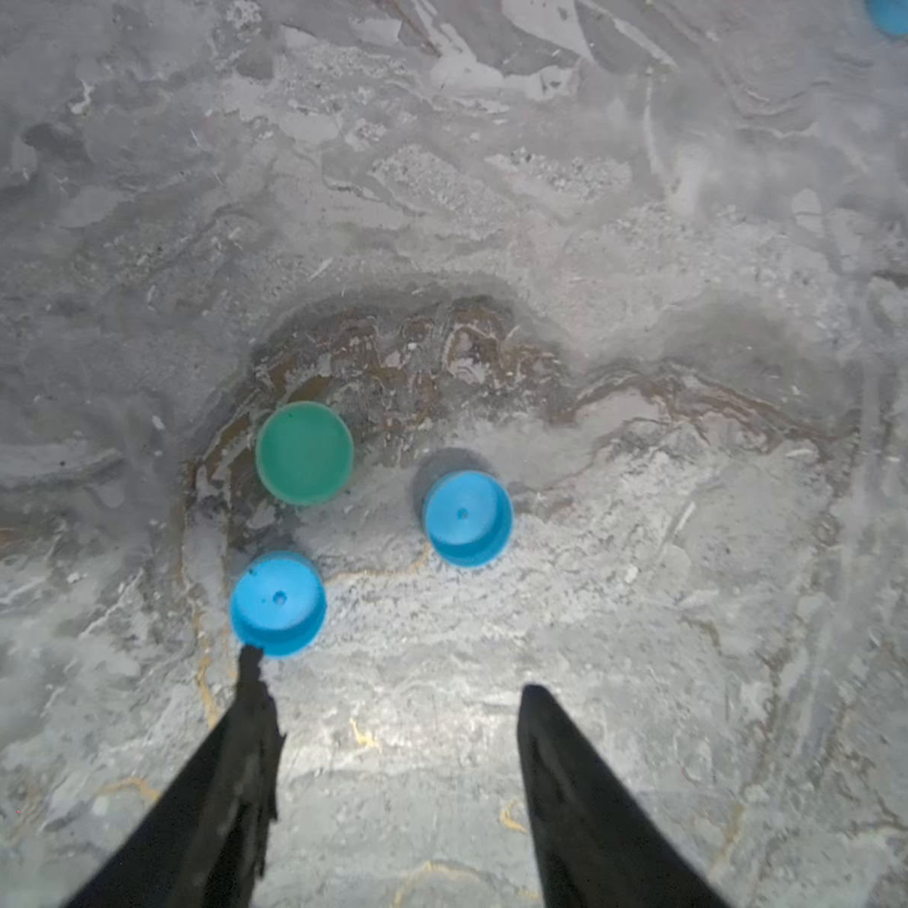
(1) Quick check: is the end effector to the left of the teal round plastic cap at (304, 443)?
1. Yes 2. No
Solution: 2. No
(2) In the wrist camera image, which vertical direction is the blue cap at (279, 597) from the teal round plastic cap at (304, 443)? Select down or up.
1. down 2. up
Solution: 1. down
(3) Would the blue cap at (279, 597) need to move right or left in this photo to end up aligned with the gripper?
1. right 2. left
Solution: 1. right
